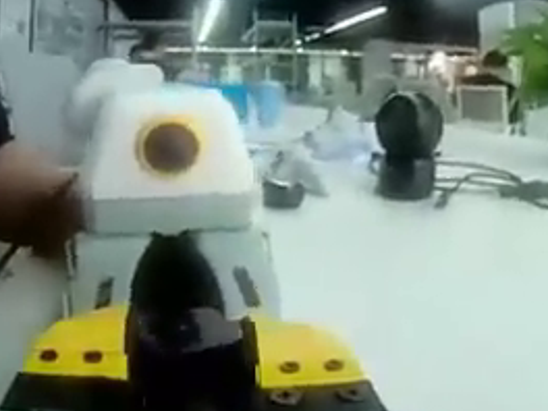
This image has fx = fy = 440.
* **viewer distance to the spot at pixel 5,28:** 95.1 inches.
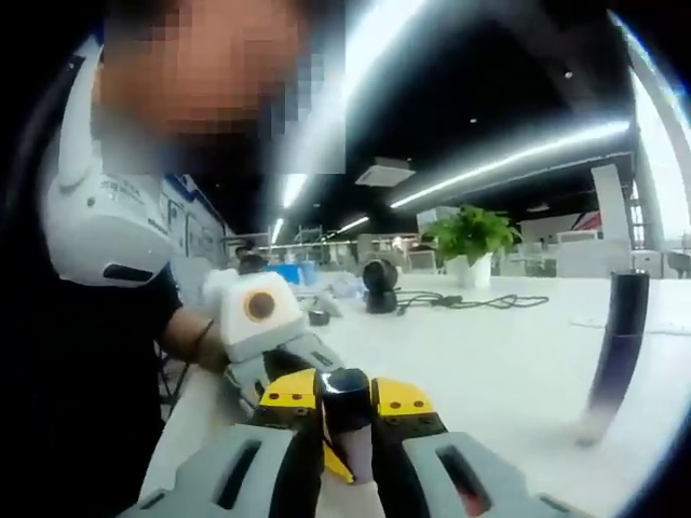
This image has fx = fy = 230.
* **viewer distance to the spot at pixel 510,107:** 72.4 inches.
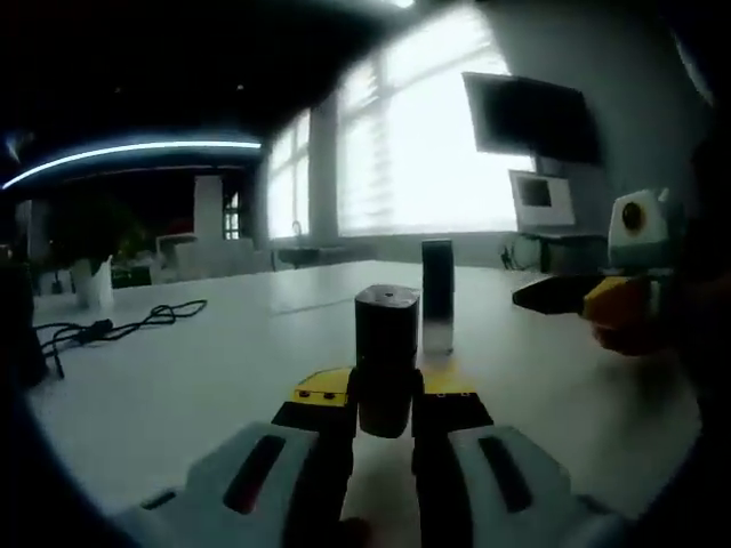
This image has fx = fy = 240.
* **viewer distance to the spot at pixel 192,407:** 5.9 inches.
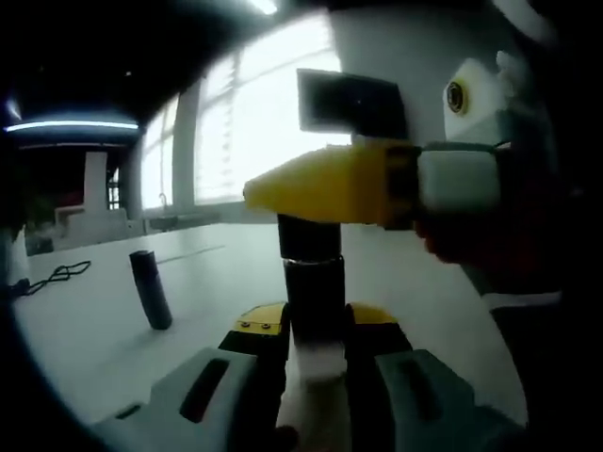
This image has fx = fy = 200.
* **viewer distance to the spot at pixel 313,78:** 33.2 inches.
